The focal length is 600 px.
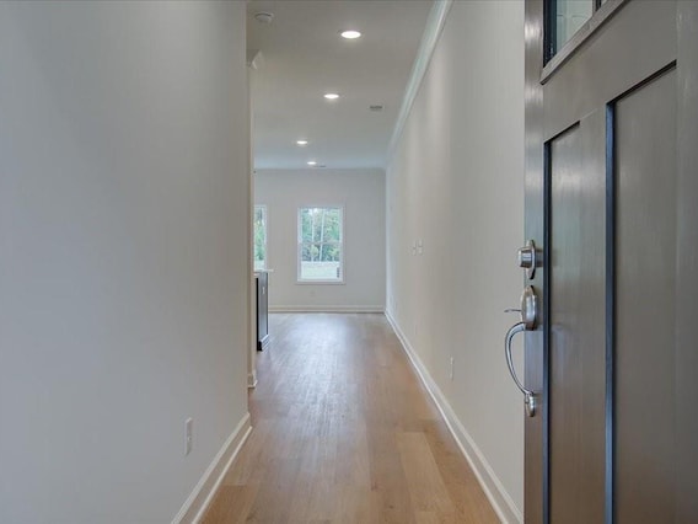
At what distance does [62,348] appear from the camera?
4.14 ft

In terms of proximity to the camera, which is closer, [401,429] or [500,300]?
[500,300]

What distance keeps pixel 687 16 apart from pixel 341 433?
3172 mm

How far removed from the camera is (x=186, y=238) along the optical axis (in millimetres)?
2212

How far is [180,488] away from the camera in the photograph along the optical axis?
2.13 metres

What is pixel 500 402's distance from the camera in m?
2.39

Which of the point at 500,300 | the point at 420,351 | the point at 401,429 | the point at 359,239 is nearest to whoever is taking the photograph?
the point at 500,300

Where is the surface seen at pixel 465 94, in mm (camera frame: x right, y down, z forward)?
(605, -874, 3129)

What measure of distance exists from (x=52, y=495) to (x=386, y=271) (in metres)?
9.79

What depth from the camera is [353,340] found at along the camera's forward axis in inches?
292

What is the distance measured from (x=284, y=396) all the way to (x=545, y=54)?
366 centimetres

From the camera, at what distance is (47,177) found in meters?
1.20

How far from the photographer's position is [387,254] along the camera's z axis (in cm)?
1039

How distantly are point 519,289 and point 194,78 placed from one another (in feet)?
4.80

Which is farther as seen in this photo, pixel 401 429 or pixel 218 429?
pixel 401 429

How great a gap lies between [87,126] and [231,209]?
5.44ft

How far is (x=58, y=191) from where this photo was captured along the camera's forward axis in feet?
4.09

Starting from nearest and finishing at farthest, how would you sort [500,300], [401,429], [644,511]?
[644,511] → [500,300] → [401,429]

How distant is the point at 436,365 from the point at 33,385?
3409 mm

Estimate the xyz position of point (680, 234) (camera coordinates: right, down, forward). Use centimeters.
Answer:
(35, -3, 63)

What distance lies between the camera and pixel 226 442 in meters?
2.91

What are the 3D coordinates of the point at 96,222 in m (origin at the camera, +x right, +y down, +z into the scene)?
(-0.61, -0.10, 1.44)

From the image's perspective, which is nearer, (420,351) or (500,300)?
(500,300)
